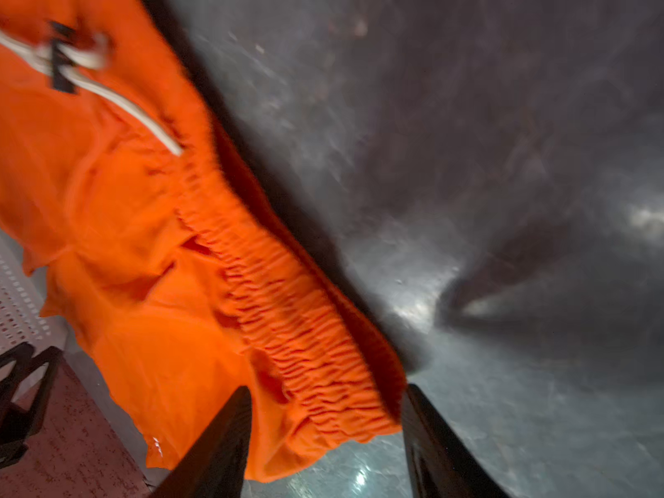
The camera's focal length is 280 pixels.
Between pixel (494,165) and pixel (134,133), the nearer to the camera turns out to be pixel (494,165).
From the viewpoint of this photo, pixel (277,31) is 9.6 centimeters away.
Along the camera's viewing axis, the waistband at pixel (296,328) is 12.2 centimeters out.
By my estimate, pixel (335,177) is 10.7 centimeters from the camera.
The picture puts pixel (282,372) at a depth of 13.1 centimeters.
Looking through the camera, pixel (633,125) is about 6.4 centimeters away.
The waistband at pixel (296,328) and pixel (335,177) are 6.2 centimeters apart.
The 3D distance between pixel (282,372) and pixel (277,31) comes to 13.1 centimeters.
